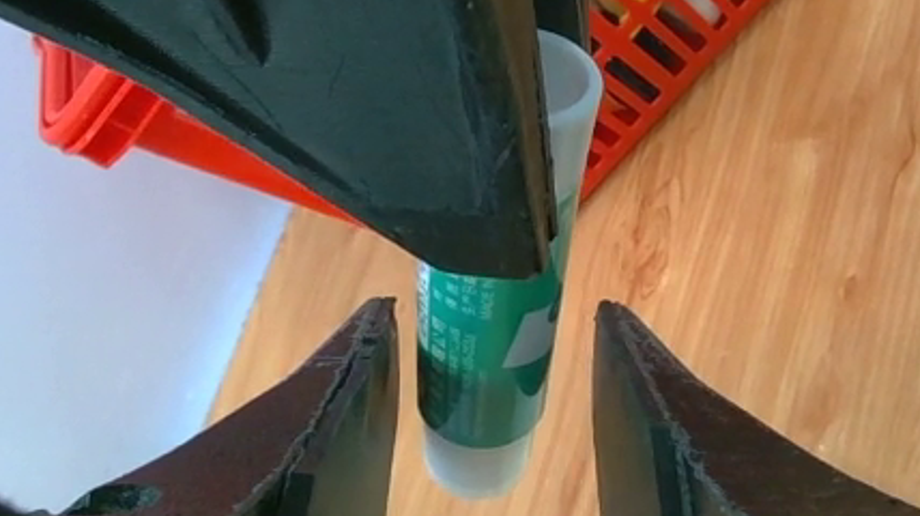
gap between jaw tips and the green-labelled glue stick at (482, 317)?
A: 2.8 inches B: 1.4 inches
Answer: B
